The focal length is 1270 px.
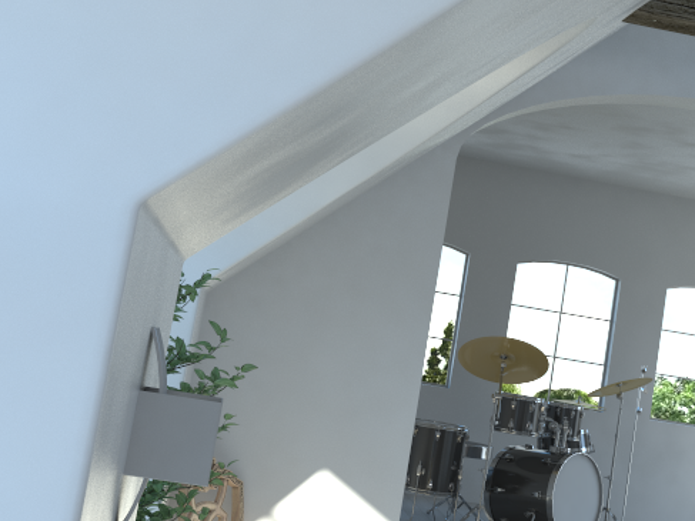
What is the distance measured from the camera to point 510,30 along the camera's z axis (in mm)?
2125

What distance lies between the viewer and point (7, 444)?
1.35 metres

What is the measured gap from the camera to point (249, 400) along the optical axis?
18.8 ft

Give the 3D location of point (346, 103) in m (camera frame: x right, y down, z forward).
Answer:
(0.00, -0.21, 1.66)

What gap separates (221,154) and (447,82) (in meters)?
1.06

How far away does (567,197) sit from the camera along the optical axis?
11.2m

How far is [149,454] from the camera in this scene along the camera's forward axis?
77.5 inches

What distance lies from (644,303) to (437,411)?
2.09 meters

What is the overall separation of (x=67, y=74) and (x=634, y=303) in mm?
10255

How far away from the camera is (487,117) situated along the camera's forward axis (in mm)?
5879

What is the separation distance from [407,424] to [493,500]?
130 inches

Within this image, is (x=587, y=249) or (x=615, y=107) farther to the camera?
(x=587, y=249)

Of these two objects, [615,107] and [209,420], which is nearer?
[209,420]

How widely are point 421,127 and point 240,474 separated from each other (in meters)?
2.05

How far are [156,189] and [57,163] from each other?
106 millimetres

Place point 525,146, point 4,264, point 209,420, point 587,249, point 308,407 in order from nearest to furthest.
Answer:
point 4,264, point 209,420, point 308,407, point 525,146, point 587,249

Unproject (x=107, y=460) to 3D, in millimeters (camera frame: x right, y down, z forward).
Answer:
(-291, 242, 1588)

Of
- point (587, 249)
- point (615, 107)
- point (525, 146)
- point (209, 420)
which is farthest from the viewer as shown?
point (587, 249)

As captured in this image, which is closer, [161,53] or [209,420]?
[161,53]

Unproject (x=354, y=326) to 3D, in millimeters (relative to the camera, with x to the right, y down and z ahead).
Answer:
(35, 295, 5777)

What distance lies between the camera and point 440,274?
11.1 meters

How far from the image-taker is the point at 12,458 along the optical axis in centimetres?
135

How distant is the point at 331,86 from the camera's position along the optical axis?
1.40 meters
